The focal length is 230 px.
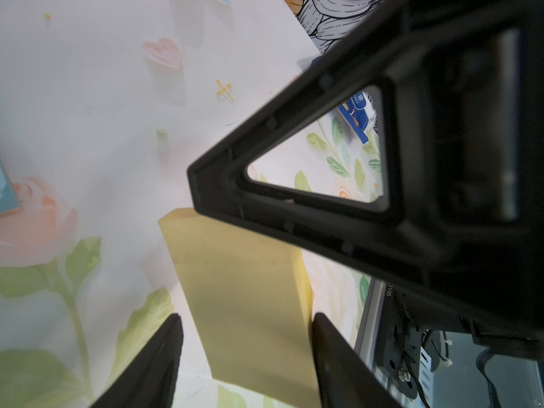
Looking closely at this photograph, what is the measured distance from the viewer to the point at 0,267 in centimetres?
11.1

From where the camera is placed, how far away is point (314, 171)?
0.308m

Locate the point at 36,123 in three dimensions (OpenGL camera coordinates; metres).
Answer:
(-0.158, 0.050, -0.137)

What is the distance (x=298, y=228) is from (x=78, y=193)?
158 mm

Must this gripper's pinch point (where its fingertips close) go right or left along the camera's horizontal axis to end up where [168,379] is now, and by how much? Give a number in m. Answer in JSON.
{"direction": "left", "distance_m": 0.028}

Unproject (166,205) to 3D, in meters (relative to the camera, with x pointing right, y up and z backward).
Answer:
(-0.085, -0.001, -0.175)

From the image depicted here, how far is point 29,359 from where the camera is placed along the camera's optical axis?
110 millimetres

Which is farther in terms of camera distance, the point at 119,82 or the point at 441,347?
the point at 441,347

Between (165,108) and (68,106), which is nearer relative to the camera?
(68,106)

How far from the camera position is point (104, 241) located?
144mm

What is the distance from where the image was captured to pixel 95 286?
5.31 inches

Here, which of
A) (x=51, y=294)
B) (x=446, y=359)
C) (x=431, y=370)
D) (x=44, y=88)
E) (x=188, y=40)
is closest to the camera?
(x=51, y=294)

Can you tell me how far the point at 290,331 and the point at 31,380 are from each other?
0.139m

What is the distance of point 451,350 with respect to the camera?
0.387 m

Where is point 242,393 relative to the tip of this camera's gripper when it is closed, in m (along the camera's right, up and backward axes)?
(-0.013, -0.085, -0.077)

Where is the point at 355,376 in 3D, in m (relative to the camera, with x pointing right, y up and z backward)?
(0.023, -0.044, -0.067)

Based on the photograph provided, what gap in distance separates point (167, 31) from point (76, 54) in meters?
0.096

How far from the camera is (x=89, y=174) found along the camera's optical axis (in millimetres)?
148

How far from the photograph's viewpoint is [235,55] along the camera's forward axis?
278 mm

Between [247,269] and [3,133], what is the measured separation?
0.175 m

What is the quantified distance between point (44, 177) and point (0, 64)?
8.0cm

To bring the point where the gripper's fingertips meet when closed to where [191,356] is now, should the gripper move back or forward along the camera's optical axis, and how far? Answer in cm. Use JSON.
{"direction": "forward", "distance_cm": 6.2}

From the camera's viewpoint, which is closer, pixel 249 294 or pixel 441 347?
pixel 249 294

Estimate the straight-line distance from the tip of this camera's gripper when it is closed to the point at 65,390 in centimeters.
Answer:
11.4

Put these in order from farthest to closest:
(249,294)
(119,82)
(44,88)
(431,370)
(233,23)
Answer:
(431,370), (233,23), (119,82), (44,88), (249,294)

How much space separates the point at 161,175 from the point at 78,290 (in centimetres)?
9.1

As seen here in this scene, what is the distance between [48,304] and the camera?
0.120 m
